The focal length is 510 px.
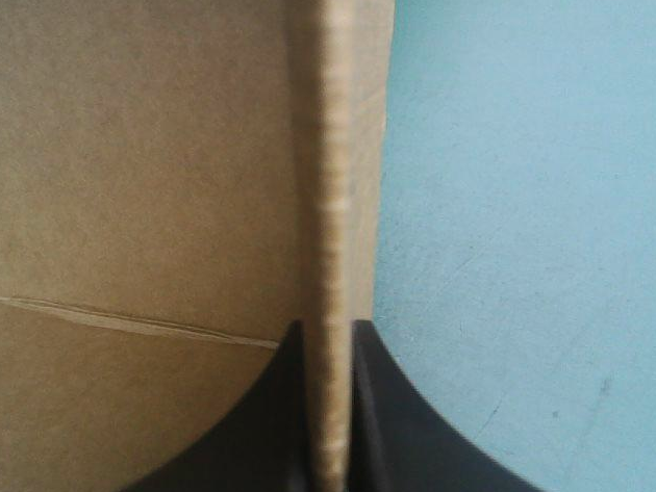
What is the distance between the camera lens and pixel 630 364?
336mm

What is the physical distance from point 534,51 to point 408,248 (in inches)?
7.09

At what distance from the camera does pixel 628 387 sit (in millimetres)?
333

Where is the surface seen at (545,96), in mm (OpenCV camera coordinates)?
(159, -110, 376)

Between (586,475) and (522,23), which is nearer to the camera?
(586,475)

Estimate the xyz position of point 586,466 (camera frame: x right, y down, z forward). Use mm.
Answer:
(158, 134, 324)

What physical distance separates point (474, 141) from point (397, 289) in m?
0.122

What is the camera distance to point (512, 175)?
36.4 cm

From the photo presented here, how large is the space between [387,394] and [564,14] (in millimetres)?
402

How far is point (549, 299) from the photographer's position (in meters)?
0.346

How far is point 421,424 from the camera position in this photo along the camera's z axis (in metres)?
0.079

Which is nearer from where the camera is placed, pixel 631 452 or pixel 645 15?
pixel 631 452

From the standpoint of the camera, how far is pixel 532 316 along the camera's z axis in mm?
343

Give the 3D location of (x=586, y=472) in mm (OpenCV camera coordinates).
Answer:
(157, 138, 323)

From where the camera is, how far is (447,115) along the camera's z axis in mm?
374

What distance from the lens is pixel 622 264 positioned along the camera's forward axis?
349 millimetres

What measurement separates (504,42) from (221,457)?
0.394 metres

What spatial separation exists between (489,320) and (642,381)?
10.0 centimetres

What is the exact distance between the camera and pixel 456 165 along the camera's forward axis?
0.366 meters

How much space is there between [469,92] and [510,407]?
22.1cm
